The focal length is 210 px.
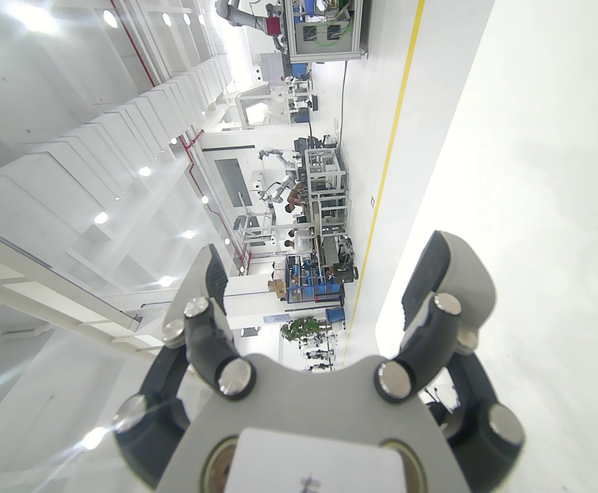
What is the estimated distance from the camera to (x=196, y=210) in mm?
6459

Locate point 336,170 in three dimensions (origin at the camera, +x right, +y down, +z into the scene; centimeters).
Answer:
(36.4, -112.1, 388.3)

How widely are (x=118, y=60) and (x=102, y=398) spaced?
6.816 metres

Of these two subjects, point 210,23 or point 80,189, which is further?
point 210,23

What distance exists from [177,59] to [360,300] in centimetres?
753.5

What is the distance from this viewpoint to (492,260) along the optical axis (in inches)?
10.14

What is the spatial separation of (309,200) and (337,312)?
3501 mm

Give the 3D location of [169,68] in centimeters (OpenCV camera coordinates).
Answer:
(-371.9, -409.0, 525.5)

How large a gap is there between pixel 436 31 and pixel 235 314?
640.2 cm

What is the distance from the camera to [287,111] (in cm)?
614.4

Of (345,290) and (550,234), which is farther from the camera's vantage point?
(345,290)

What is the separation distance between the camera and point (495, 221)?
249 millimetres

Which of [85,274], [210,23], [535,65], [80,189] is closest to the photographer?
[535,65]

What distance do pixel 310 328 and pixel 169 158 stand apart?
19.683 ft

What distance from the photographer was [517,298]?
23.0 cm

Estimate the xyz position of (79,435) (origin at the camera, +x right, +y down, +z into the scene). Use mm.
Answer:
(-4035, 3480, 3452)

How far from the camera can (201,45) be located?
5.998m

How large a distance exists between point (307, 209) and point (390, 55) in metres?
2.784

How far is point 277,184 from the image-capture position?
13.459ft

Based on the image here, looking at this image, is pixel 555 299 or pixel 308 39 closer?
pixel 555 299

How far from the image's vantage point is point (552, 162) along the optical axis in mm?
187

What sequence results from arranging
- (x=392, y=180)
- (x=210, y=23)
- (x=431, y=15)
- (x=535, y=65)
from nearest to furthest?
(x=535, y=65) < (x=431, y=15) < (x=392, y=180) < (x=210, y=23)

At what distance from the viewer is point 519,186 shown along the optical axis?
0.218 metres
